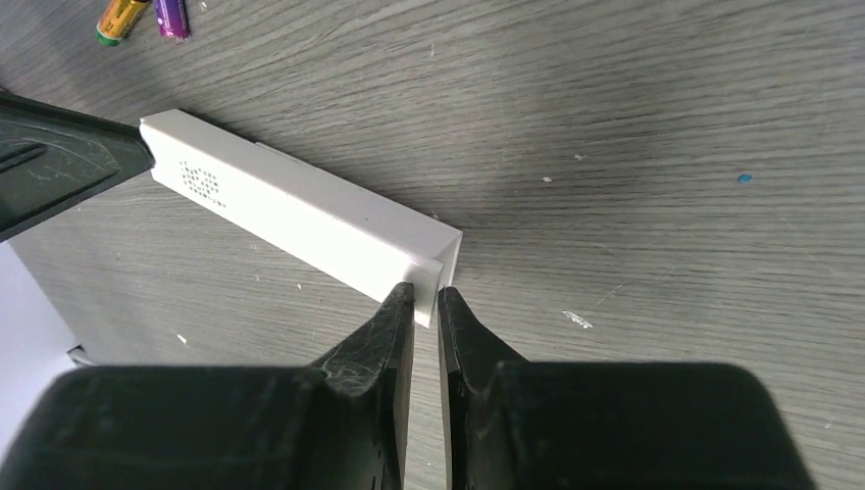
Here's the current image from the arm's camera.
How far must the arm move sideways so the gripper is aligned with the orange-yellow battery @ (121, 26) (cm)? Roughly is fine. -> Left: 13 cm.
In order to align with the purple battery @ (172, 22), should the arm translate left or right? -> Left.
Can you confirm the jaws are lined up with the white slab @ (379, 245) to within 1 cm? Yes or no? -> No.
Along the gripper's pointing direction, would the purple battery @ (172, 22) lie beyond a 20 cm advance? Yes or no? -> No.
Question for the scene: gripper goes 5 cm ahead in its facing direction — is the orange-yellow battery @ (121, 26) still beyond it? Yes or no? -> Yes.
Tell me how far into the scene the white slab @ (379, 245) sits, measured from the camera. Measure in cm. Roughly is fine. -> Approximately 15 cm.
